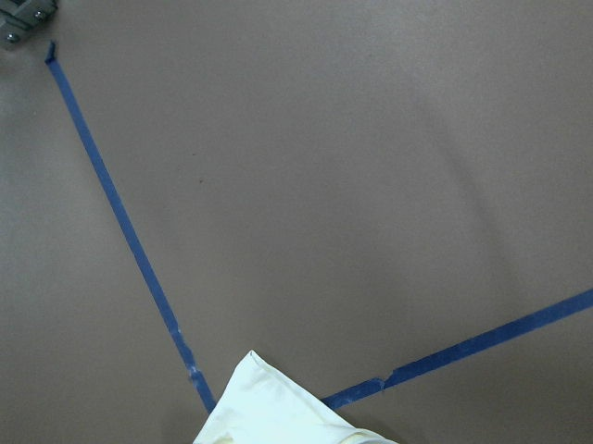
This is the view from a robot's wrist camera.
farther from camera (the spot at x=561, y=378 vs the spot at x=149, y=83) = spot at x=149, y=83
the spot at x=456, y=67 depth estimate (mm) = 276
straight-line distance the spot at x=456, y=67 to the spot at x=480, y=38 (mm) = 22
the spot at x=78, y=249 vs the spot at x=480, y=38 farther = spot at x=78, y=249
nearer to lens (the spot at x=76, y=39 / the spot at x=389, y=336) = spot at x=389, y=336
